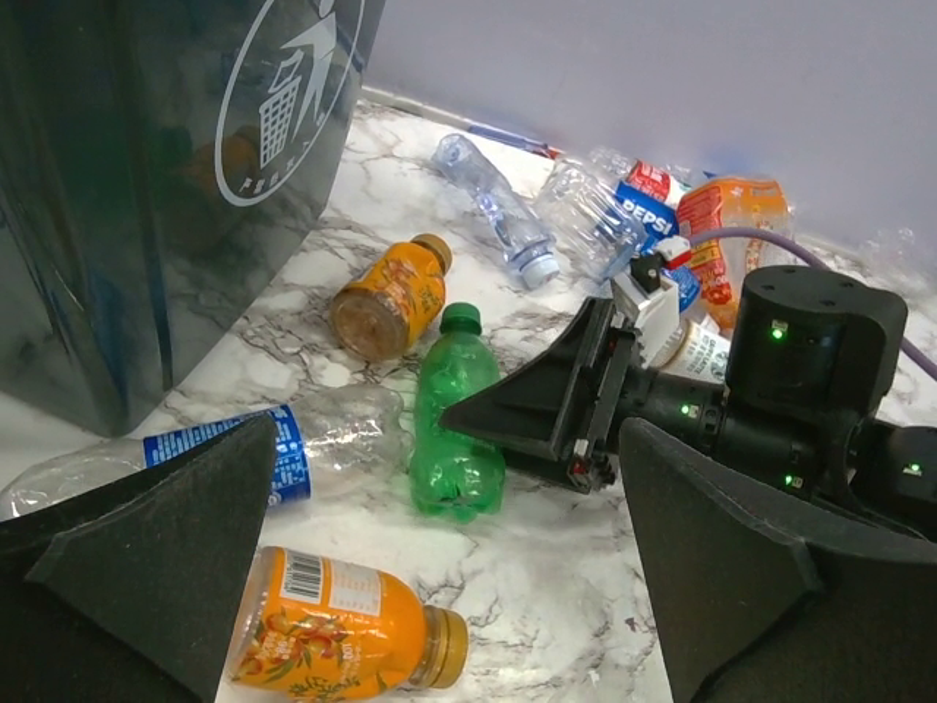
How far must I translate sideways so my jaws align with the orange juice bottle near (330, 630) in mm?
60 mm left

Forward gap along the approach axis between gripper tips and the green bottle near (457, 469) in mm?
90 mm

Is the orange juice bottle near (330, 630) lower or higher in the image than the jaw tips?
lower

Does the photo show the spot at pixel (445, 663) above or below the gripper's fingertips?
below

